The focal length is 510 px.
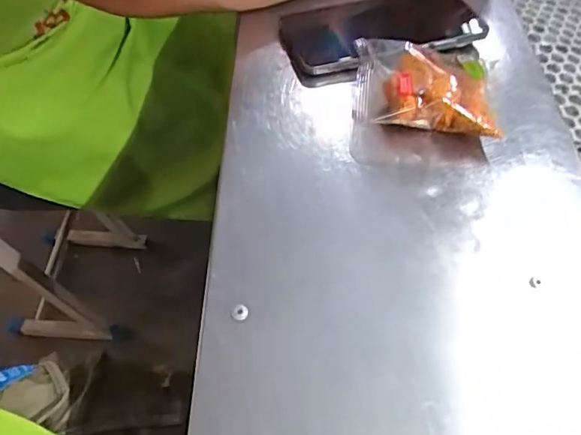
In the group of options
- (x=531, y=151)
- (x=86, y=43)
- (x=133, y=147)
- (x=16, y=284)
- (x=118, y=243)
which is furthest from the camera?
(x=118, y=243)

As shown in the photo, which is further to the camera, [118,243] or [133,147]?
[118,243]

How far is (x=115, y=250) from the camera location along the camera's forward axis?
126.3cm

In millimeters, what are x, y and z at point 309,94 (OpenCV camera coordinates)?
(14, -92, 383)

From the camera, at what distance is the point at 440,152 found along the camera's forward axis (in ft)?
1.191

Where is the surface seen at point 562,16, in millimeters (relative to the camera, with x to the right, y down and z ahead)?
(257, -190, 482)

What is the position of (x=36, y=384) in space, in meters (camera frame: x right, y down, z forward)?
(-0.193, 0.127, 0.388)

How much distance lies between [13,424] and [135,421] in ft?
0.276

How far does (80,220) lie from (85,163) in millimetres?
676

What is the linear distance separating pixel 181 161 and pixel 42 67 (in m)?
0.191

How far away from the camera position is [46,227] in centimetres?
120.7

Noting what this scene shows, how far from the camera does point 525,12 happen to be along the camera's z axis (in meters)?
0.476

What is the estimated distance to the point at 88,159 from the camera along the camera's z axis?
593 mm

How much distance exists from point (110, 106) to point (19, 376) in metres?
0.317

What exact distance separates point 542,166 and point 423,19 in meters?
0.202

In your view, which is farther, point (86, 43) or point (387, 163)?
point (86, 43)

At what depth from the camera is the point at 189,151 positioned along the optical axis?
0.666 meters

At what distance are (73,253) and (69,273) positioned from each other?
0.171 ft

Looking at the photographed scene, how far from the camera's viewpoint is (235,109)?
0.368 m

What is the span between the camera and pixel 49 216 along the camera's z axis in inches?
47.26

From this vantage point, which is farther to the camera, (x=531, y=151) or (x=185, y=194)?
(x=185, y=194)

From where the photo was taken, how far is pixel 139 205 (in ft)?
2.125

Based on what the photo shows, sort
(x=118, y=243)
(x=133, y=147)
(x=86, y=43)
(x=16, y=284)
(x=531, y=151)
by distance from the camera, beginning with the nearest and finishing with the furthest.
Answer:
(x=531, y=151)
(x=86, y=43)
(x=133, y=147)
(x=16, y=284)
(x=118, y=243)
